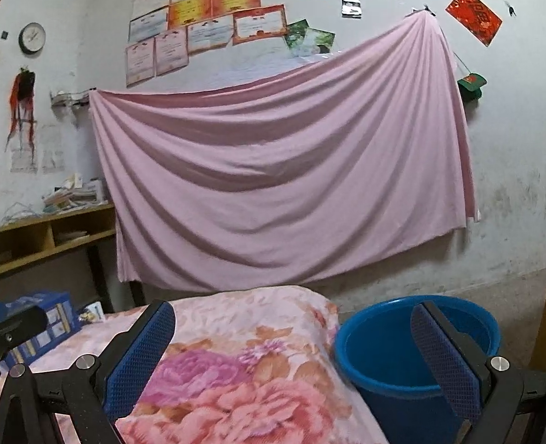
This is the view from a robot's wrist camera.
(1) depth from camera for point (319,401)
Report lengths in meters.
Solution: 0.232
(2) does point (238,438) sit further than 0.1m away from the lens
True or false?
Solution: true
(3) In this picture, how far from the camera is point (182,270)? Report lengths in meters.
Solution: 1.272
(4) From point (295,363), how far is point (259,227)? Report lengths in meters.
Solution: 0.978
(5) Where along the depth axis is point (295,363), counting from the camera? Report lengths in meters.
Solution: 0.294
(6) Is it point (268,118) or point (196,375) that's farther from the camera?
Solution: point (268,118)
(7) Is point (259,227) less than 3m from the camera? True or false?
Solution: true
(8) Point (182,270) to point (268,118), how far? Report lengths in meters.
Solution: 0.798
